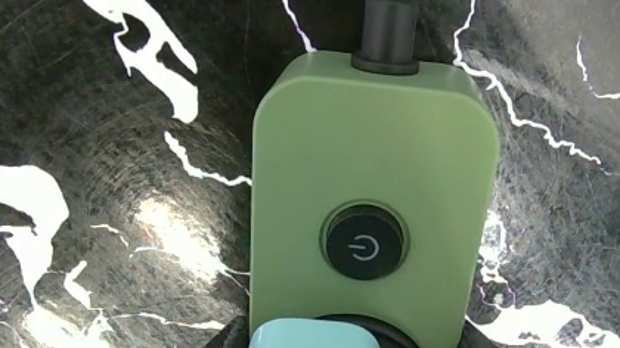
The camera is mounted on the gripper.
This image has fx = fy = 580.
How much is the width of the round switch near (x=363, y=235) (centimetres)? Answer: The true width of the round switch near (x=363, y=235) is 1.5 centimeters.
